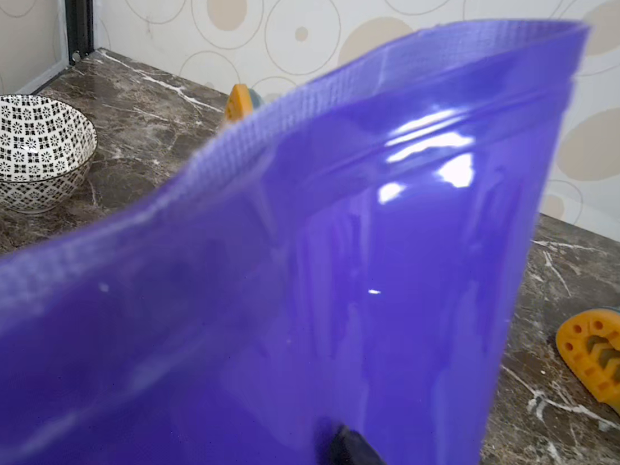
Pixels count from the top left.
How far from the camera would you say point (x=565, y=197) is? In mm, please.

Its depth is about 693 mm.

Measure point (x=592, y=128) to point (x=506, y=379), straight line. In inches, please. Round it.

My estimate is 16 in.

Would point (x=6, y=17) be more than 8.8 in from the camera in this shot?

Yes

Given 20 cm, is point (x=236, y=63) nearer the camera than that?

No

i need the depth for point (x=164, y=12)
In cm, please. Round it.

Close to 52 cm.

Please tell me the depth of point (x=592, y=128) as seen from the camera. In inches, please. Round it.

25 in.

